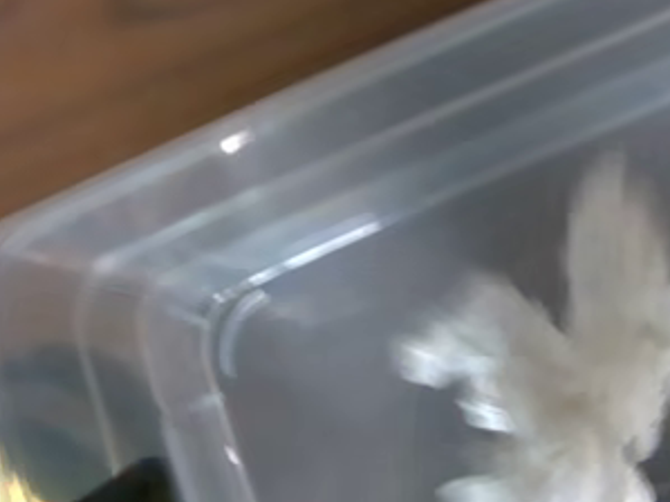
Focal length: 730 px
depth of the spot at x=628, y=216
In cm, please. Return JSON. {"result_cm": 23.8}
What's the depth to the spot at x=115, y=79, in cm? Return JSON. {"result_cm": 30.1}
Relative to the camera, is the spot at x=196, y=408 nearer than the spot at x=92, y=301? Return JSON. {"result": false}
